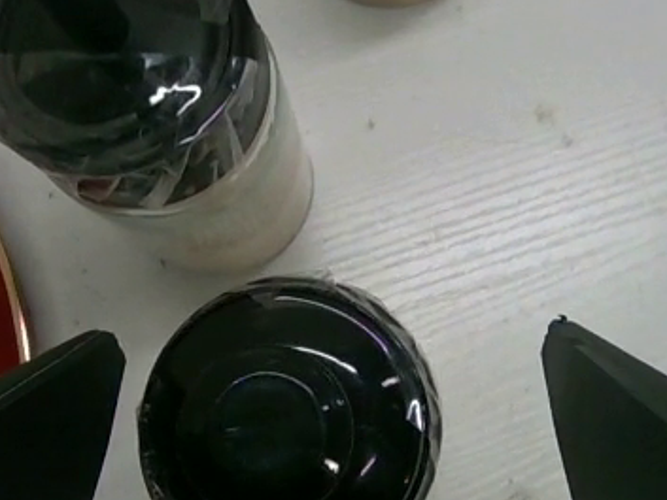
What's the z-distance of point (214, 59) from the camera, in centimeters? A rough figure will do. about 15 cm
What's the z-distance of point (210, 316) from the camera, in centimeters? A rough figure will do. about 14 cm
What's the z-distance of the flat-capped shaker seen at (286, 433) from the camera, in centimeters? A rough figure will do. about 12 cm
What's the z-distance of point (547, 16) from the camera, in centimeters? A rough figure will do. about 27 cm
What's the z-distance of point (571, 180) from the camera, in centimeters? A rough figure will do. about 25 cm
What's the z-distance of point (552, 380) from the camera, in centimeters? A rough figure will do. about 14 cm
